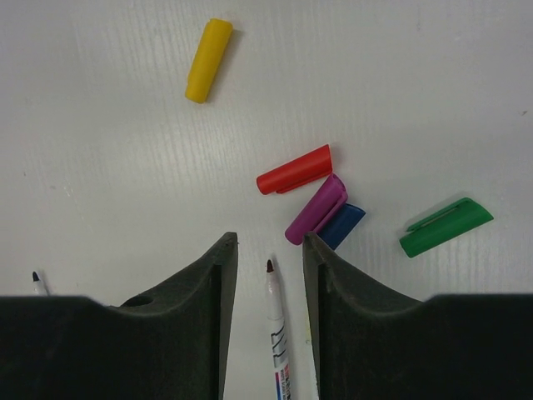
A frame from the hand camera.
Say left or right: where is the red cap at (310, 167) relative to the gripper in the picture? Format: JSON
=> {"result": "right"}
Is the gripper's aim off from the purple cap at (330, 197) by more than 5 centimeters? Format: JSON
=> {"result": false}
Determine whether the red cap at (310, 167) is down or up from the yellow cap at (217, 32) in the image. Format: JSON
=> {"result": "down"}
In the picture, is the yellow cap at (217, 32) further left or further right than the red cap at (310, 167)? Format: JSON
=> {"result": "left"}
Does a 3 centimeters forward stroke of the gripper leave the fingertips short of the yellow cap at (217, 32)? Format: JSON
=> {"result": true}
